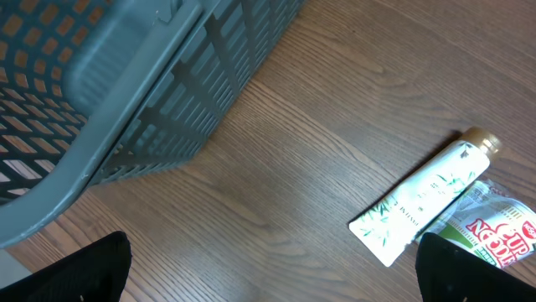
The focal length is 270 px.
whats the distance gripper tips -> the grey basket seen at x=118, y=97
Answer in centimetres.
10.7 centimetres.
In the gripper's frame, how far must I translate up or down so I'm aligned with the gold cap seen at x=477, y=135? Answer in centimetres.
Down by 6.2 centimetres.
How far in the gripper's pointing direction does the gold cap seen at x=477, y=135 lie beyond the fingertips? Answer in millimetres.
251 millimetres.
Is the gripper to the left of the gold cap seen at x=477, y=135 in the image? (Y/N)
Y.
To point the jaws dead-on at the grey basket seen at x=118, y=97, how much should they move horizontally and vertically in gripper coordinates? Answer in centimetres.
Left by 7.7 centimetres, up by 3.6 centimetres.
